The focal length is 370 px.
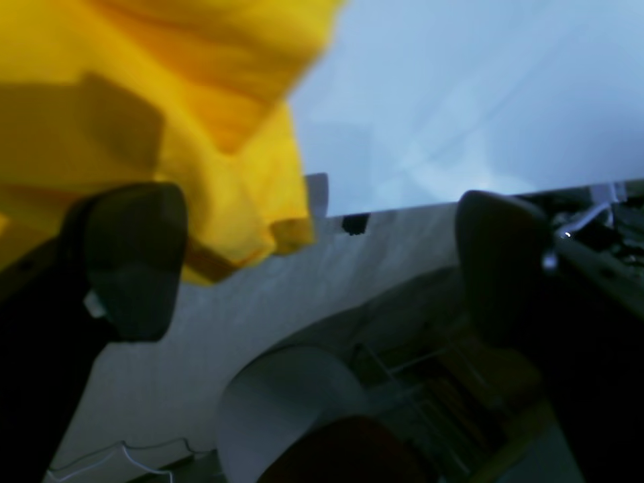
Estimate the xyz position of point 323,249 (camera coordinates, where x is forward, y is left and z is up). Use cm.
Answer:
(117.3, -0.3, -2.7)

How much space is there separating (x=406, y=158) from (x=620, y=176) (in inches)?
12.15

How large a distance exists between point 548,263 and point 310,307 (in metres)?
1.25

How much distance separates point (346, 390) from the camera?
4.097 ft

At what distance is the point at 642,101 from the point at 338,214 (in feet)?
1.03

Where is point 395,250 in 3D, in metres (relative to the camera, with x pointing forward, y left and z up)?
(1.368, -0.272, -0.034)

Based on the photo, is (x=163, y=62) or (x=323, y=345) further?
(x=323, y=345)

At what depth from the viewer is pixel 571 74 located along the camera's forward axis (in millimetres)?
251

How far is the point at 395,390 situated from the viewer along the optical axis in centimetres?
176.9

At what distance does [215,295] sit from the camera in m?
1.05

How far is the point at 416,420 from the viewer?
1629 millimetres

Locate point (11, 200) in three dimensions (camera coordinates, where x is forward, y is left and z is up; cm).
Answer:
(11.8, 10.1, 1.3)

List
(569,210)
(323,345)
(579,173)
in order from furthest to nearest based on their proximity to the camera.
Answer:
(323,345) > (569,210) > (579,173)

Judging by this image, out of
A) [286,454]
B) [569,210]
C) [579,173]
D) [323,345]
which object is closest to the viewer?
[579,173]

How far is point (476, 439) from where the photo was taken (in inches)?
62.64

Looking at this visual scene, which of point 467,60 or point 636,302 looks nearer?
point 636,302

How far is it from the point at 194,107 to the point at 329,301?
48.86 inches

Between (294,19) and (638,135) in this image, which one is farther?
(638,135)

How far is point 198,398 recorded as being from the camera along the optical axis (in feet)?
4.06

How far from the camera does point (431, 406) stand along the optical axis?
1.76 m

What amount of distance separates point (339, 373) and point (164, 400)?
58.3 centimetres

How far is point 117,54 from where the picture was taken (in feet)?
0.32

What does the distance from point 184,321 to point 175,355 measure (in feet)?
0.44
